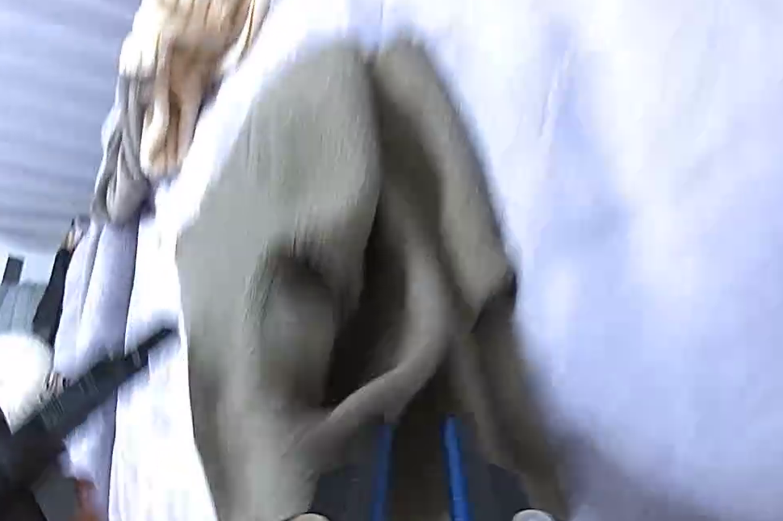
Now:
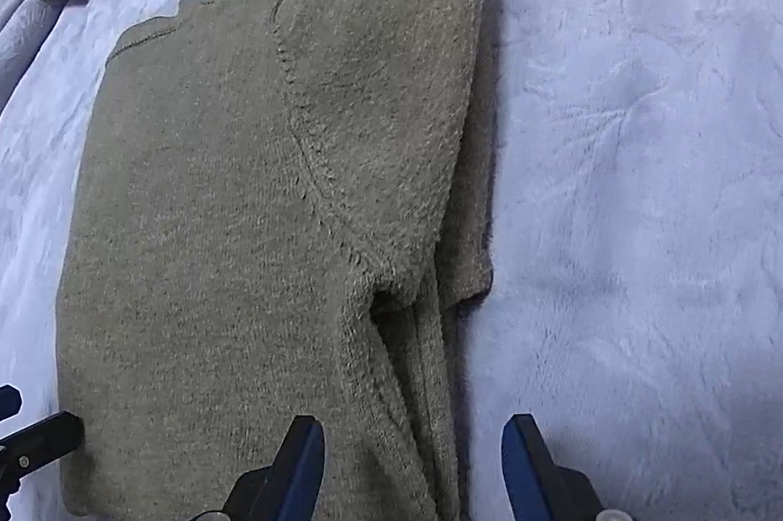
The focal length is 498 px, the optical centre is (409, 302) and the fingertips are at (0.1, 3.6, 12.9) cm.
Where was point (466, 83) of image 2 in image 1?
[366, 144]
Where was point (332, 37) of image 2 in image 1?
[280, 156]
